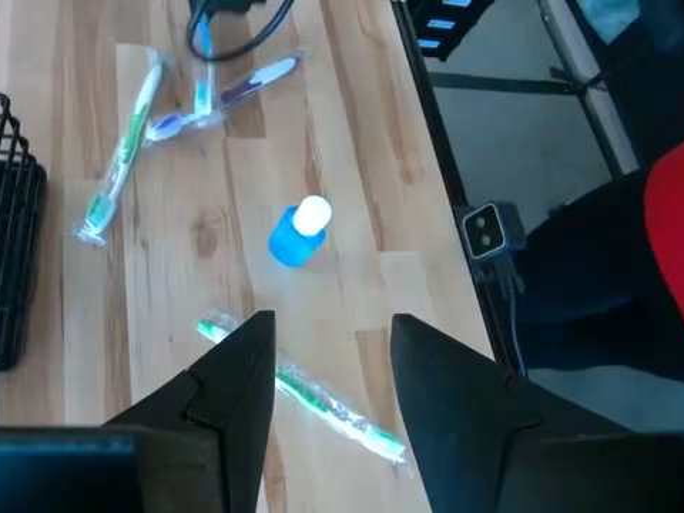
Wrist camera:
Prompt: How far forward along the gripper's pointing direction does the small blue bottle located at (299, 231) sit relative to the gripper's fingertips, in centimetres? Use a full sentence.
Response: In the gripper's forward direction, the gap from the tips to the small blue bottle located at (299, 231) measures 22.3cm.

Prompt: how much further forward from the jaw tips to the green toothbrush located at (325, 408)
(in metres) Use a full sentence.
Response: The approach depth from the fingertips to the green toothbrush located at (325, 408) is about 0.200m.

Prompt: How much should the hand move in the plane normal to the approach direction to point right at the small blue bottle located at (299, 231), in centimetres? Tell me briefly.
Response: The gripper should go 0.5cm left and 3.8cm down.

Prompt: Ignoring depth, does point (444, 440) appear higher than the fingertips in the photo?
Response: No.

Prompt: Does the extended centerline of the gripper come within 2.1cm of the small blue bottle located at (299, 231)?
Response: No.

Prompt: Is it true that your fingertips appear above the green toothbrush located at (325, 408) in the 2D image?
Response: Yes.

